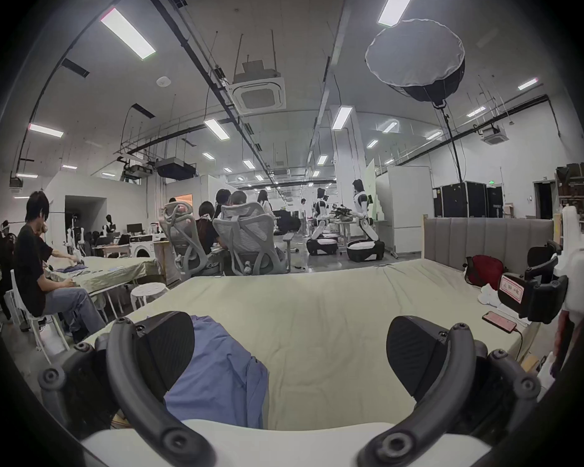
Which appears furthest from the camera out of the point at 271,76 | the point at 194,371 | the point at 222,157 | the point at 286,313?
the point at 222,157

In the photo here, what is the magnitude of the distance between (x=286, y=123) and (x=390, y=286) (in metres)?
7.449

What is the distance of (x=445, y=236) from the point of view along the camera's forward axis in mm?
975

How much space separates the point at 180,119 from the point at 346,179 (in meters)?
6.289

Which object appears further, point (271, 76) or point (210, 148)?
point (210, 148)

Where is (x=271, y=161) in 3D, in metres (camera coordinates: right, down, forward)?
(-1.004, -3.504, 8.228)

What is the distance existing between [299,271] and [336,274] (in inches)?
67.87

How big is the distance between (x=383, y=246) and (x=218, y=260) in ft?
8.997

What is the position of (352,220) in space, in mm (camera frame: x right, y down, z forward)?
(1302, -276, 3721)

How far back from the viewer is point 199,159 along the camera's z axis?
6828 mm

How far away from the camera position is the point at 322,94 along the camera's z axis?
3.796 m

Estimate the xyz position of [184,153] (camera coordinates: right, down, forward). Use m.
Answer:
(-4.558, -3.382, 6.150)

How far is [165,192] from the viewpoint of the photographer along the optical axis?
6.436 metres

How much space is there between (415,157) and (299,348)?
922.3 centimetres

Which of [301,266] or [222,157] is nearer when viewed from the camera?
[301,266]

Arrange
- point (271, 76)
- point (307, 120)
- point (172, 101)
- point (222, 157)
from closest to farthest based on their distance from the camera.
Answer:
point (271, 76) → point (172, 101) → point (307, 120) → point (222, 157)

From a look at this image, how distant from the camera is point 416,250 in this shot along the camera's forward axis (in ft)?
9.827

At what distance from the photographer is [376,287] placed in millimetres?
891

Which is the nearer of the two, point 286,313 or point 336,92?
point 286,313

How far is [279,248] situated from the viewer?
1794mm

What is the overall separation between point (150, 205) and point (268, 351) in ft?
26.419

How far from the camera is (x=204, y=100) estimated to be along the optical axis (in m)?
4.062

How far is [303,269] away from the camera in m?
3.010
